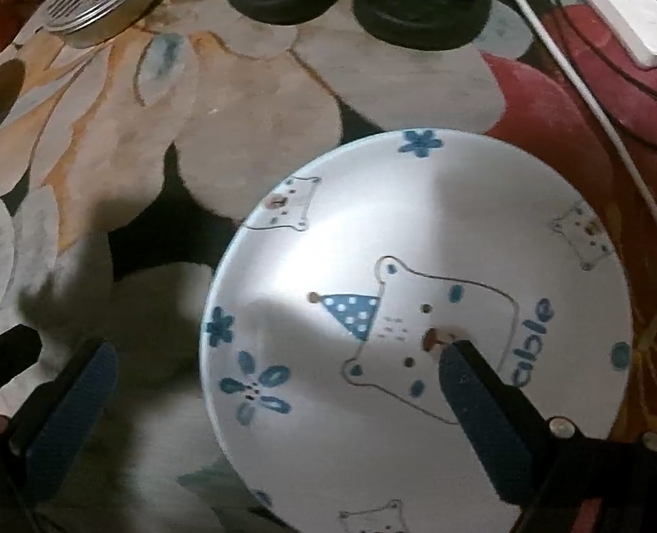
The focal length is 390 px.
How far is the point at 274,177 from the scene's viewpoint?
0.223 metres

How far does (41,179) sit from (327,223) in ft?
0.797

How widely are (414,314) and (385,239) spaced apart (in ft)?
0.122

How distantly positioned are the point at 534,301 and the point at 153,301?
0.210 meters

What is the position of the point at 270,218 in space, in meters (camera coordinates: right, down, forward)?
(-0.025, -0.021, 0.164)

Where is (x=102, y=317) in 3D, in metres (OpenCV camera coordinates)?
(-0.144, 0.035, 0.218)

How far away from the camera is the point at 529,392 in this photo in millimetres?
157

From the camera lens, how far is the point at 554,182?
5.66 inches

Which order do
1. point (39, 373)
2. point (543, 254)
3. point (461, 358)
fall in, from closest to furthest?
point (461, 358)
point (543, 254)
point (39, 373)

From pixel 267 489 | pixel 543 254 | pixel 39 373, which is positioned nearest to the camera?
pixel 267 489

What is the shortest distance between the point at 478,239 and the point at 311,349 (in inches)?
3.67

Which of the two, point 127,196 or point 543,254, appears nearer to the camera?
point 543,254

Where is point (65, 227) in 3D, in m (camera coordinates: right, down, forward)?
(-0.189, -0.026, 0.232)

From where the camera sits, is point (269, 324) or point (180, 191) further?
point (180, 191)

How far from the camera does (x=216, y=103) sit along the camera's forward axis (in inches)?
9.25

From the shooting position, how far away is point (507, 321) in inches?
6.51

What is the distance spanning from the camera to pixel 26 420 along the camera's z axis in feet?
0.197

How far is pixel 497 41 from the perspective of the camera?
0.225 m

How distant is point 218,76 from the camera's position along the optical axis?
239 mm

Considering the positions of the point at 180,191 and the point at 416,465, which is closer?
the point at 416,465

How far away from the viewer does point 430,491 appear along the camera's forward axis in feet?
0.510

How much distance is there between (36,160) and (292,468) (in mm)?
302

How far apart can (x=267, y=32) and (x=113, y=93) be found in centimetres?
13.1
